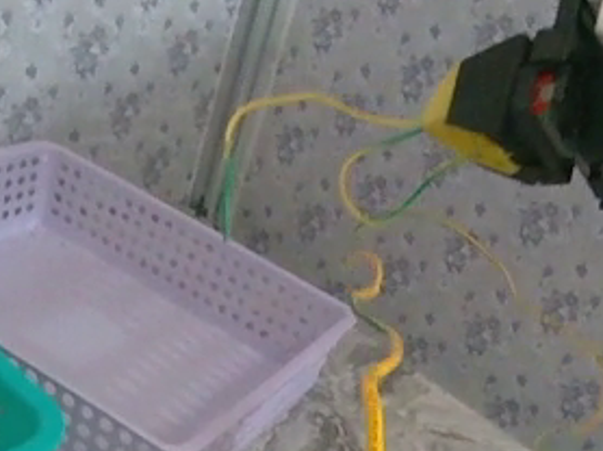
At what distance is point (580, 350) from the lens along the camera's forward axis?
0.781m

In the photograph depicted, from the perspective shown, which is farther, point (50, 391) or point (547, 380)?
point (547, 380)

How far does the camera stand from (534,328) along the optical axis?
0.807 m

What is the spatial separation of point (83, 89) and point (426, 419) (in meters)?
0.435

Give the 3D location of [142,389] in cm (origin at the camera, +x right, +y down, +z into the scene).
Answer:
(-12.2, 12.6, 65.3)

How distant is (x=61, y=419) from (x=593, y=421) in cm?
53.1

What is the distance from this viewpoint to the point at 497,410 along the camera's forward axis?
0.844m

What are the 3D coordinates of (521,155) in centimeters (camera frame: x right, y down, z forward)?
(10.9, -3.4, 42.1)

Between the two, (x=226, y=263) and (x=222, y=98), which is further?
(x=222, y=98)

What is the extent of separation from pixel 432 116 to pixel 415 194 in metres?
0.411

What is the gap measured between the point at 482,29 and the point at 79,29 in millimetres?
360

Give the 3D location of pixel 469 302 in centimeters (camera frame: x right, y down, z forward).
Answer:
(16.9, 7.8, 84.7)

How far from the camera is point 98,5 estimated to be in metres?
0.787

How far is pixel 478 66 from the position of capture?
0.436m

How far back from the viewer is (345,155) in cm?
91.4

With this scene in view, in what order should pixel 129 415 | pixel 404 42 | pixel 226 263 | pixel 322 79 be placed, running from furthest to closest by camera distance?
pixel 322 79 → pixel 404 42 → pixel 226 263 → pixel 129 415

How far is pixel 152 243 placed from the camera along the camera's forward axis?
2.532 ft

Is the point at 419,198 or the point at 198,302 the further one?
the point at 419,198

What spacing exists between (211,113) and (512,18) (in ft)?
1.150

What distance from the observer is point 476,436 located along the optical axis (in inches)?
28.91

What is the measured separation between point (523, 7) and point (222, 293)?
1.206ft

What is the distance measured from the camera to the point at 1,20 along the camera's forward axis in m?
0.723

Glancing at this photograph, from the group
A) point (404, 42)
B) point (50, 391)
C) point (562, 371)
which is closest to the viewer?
point (50, 391)
